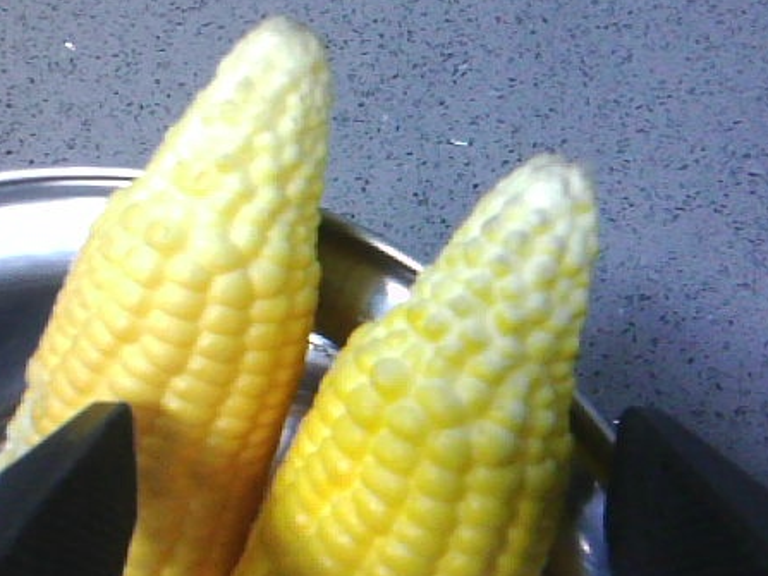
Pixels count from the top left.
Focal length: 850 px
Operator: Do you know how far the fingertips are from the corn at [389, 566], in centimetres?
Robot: 1.3
